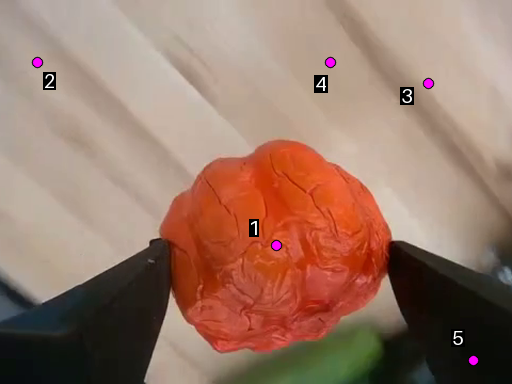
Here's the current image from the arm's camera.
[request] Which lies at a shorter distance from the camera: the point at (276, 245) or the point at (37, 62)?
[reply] point at (276, 245)
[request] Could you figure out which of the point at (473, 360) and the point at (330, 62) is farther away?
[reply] point at (330, 62)
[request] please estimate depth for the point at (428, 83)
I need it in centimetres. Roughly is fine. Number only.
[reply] 20
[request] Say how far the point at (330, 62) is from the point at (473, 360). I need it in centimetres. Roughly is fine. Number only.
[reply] 17
